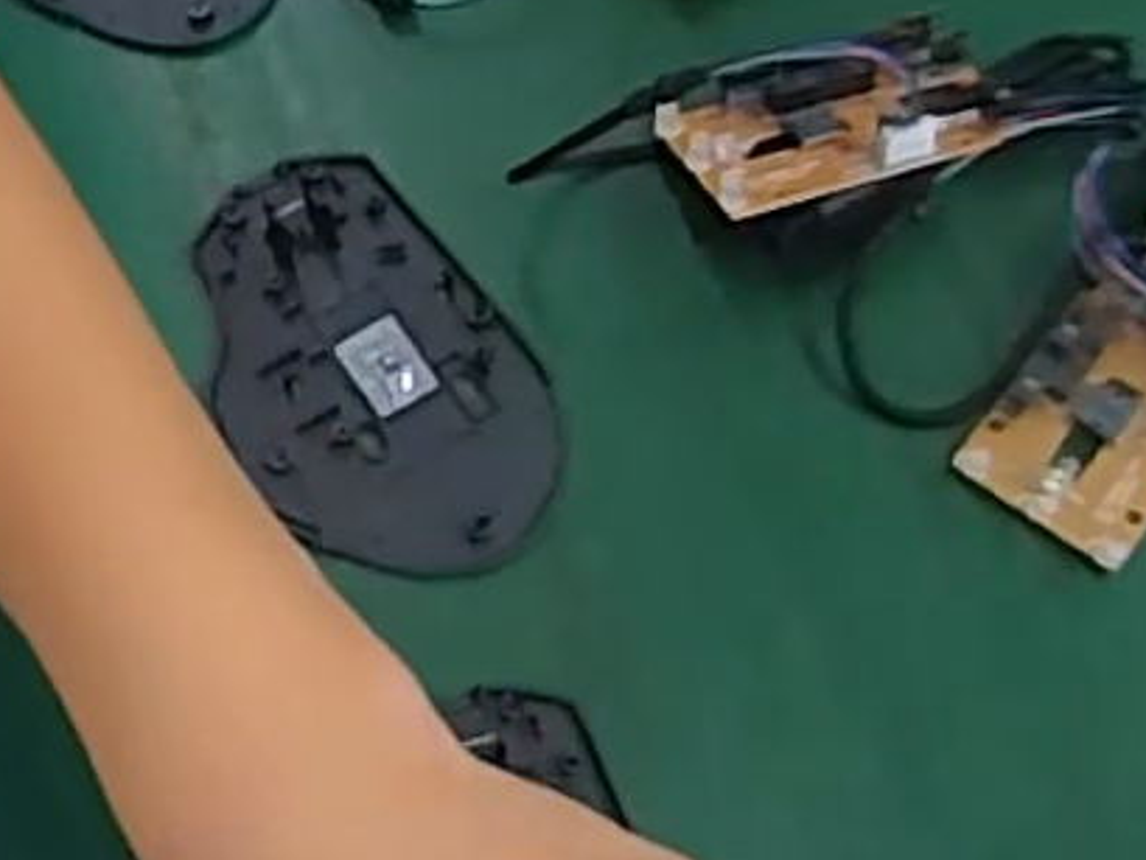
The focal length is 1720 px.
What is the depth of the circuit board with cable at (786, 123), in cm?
41.0
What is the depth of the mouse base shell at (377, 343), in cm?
40.7
